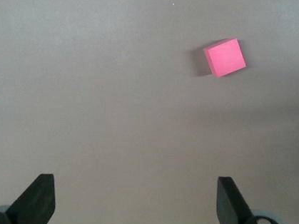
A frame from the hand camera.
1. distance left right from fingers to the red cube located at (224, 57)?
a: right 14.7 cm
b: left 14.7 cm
a
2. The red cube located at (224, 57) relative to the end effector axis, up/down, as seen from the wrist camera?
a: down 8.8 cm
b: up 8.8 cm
b
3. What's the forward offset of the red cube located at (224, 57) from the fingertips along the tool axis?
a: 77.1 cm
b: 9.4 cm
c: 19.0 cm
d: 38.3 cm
d
